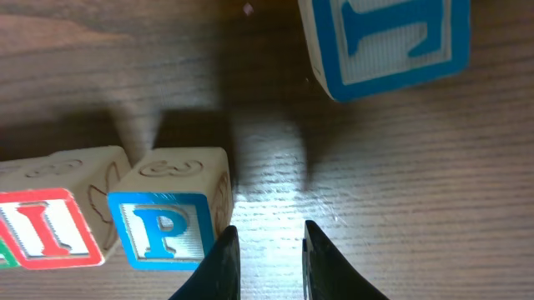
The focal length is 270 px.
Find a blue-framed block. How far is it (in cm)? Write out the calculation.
Position in the image: (147, 202)
Opposite edges: (118, 231), (213, 231)
Size in the image = 213 - 118 = 95 px
Physical size ≈ 2.9 cm
Distance from the camera = focal length · physical size / size in the image = 270 · 2.9 / 95 = 8.2 cm
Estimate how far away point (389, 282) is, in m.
0.125
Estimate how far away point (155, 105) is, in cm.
9.7
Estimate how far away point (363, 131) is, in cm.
9.7
